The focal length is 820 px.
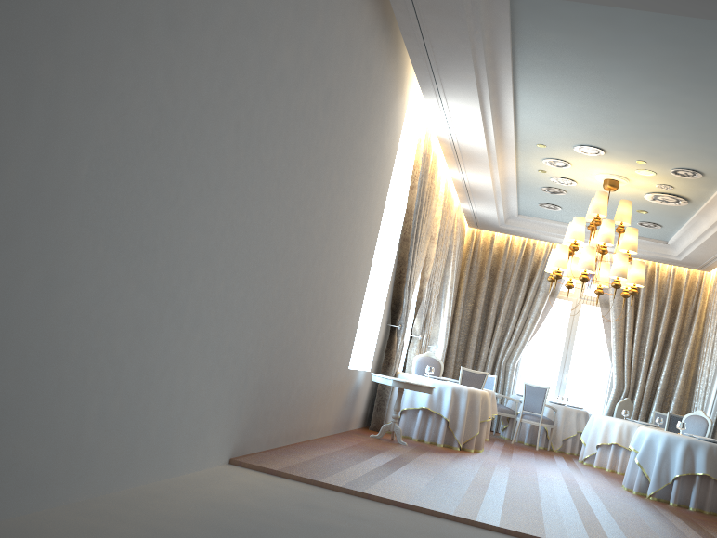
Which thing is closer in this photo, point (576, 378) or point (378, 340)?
point (378, 340)

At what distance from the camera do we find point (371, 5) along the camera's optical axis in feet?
24.6

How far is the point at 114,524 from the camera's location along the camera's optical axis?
12.7ft

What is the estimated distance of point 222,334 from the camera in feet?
18.3

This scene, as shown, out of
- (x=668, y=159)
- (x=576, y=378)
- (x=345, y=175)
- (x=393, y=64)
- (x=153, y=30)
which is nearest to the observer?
(x=153, y=30)

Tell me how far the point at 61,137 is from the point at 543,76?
6.51 m

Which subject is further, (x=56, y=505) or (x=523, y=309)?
(x=523, y=309)

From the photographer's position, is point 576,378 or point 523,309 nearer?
point 523,309

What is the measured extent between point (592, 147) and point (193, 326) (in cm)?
734

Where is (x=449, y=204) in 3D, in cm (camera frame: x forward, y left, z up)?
(1413, -158, 111)

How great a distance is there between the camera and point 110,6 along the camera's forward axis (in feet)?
11.7

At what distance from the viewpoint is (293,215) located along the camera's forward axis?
6.55 m

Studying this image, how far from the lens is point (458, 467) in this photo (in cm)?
889

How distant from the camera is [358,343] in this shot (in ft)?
36.2

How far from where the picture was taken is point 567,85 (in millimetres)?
8969

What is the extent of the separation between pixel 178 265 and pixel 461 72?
4.86 m

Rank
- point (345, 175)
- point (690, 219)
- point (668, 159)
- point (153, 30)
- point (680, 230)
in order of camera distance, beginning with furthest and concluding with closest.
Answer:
point (680, 230) > point (690, 219) > point (668, 159) > point (345, 175) > point (153, 30)

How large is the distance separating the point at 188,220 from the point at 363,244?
14.8 ft

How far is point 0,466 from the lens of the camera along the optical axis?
3.48 metres

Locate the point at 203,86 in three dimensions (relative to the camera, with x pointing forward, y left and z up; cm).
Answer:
(458, 85, 101)

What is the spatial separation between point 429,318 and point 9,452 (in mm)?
10687

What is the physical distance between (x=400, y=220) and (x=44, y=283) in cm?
792

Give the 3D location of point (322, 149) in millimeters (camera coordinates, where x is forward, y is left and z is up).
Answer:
(6944, 300, 1010)
